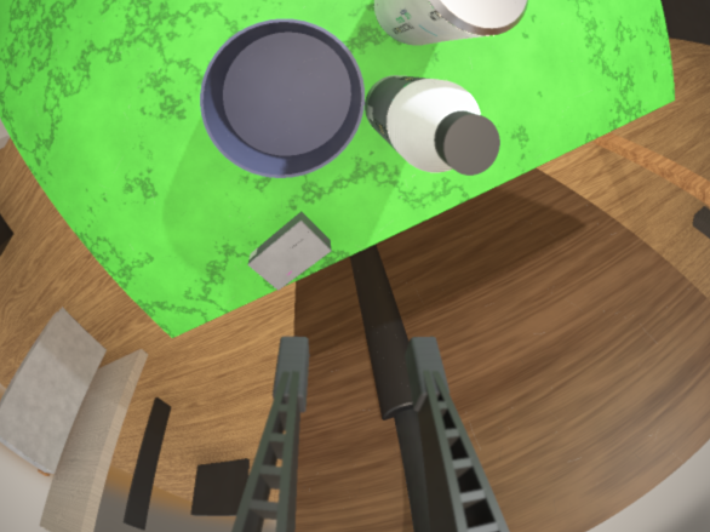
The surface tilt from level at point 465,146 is 0 degrees.
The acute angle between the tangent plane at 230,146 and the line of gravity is 1 degree.
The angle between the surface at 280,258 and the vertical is 90 degrees.
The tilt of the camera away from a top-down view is 35 degrees.
